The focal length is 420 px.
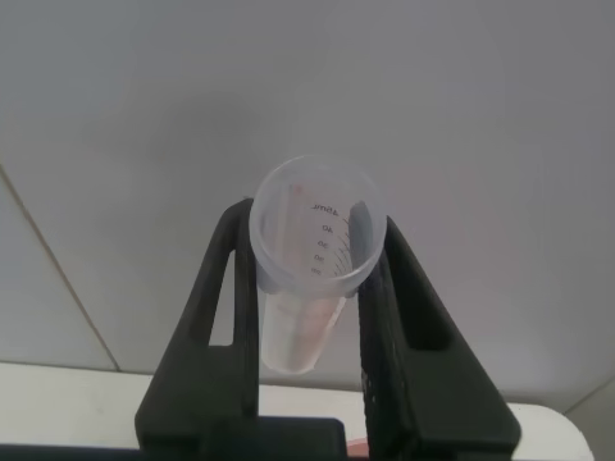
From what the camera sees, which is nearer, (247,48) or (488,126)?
(247,48)

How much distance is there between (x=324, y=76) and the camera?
0.16 metres

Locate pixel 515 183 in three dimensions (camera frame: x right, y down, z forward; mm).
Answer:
(95, -22, 201)

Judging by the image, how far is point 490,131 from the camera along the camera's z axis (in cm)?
17.9

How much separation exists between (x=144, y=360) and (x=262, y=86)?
0.27 meters

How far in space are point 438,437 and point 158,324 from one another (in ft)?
0.87

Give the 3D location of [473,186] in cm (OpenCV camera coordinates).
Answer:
(7.7, -2.1, 20.1)

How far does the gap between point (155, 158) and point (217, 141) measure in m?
0.03

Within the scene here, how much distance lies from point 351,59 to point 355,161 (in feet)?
0.15

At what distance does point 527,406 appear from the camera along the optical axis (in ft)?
1.19

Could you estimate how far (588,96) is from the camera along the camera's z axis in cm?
16.9

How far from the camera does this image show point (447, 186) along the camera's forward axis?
0.659ft

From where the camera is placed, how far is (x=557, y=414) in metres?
0.36

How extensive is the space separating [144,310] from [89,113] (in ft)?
0.51

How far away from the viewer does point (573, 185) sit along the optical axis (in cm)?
20.2

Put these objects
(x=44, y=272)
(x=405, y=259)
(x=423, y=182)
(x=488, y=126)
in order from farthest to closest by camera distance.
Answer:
(x=44, y=272), (x=423, y=182), (x=488, y=126), (x=405, y=259)

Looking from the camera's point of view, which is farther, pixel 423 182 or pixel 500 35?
pixel 423 182

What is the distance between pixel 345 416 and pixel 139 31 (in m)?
0.31

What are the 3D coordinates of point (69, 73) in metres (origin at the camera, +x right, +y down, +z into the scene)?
(-0.094, -0.062, 0.156)

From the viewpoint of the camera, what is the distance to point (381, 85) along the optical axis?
6.41 inches

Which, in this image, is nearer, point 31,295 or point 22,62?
point 22,62

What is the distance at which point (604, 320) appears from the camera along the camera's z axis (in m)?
0.28

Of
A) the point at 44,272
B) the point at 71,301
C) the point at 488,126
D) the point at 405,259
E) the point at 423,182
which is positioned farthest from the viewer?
the point at 71,301
